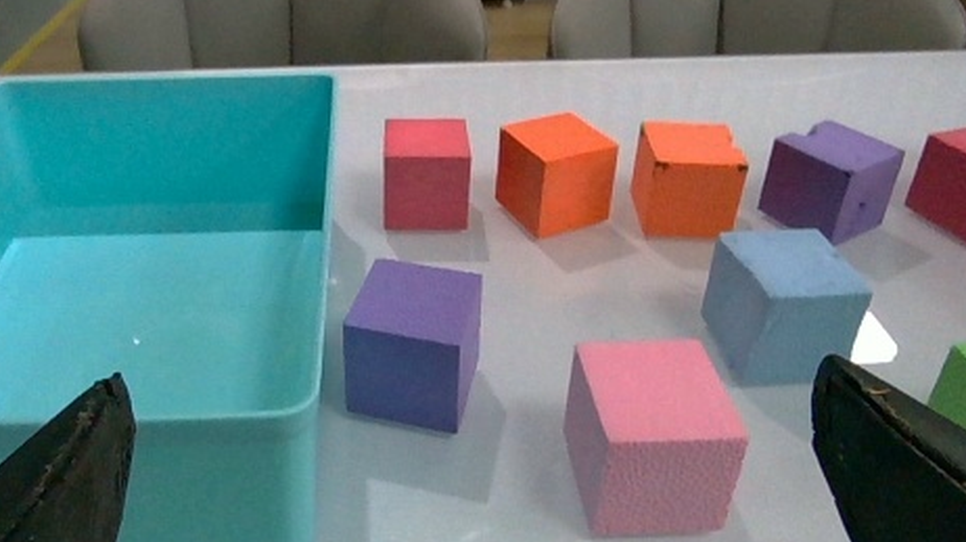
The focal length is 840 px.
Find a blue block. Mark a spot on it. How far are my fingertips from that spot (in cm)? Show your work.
Where the fingertips would meet: at (446, 366), depth ~ 10.2 cm
Blue block: at (785, 302), depth ~ 41.8 cm
Ahead = object depth - fingertip depth = 41.8 - 10.2 = 31.6 cm
Right of the fingertips ~ 19.9 cm
Down from the fingertips ~ 3.5 cm
Straight-line distance = sqrt(ahead**2 + right**2 + down**2) = sqrt(31.6**2 + 19.9**2 + 3.5**2) = 37.5 cm
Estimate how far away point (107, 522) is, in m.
0.09
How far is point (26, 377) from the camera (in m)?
0.46
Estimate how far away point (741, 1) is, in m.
1.03
